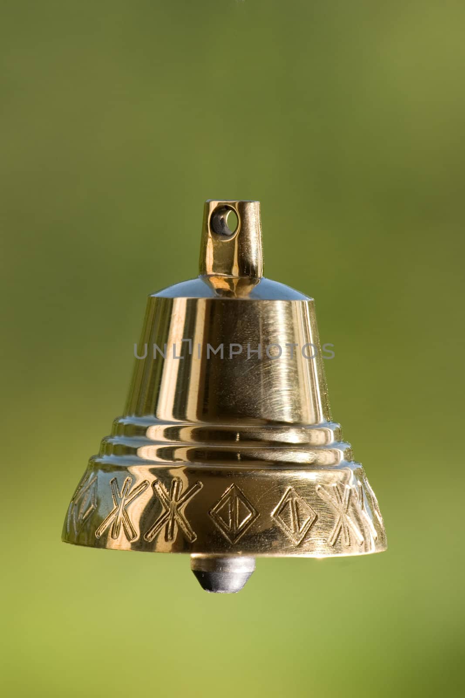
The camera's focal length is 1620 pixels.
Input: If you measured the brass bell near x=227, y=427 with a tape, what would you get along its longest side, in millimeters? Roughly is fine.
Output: About 65 millimeters
